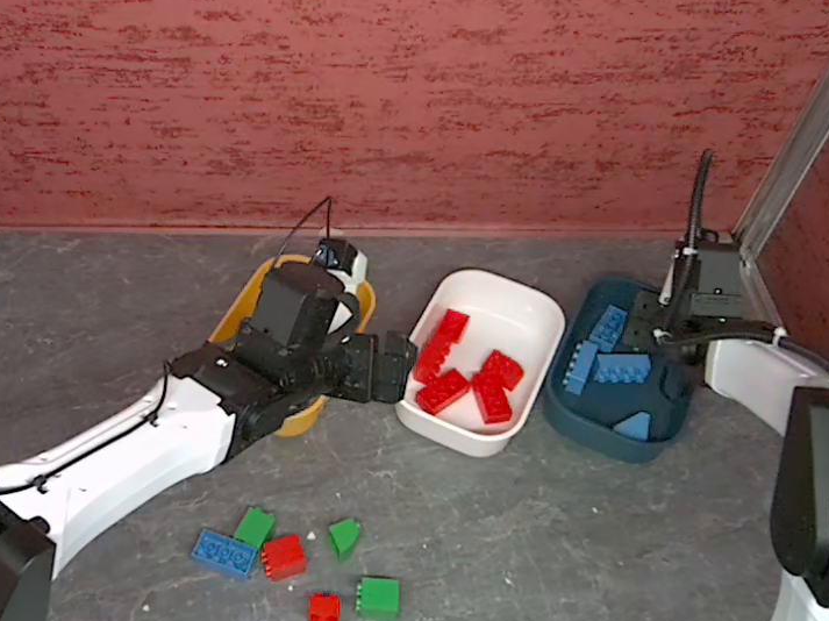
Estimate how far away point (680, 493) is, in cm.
98.1
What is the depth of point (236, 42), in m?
1.02
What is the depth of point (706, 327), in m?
0.76
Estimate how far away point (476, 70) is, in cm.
104.6
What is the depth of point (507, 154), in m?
1.16
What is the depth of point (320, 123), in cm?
111.3
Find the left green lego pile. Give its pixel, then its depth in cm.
(254, 525), 92.2 cm
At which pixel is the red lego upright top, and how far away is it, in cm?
(500, 375), 106.0 cm
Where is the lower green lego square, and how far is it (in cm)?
(377, 598), 87.7 cm
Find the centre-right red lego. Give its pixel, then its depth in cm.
(441, 394), 104.4 cm
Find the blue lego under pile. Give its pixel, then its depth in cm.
(233, 559), 91.0 cm
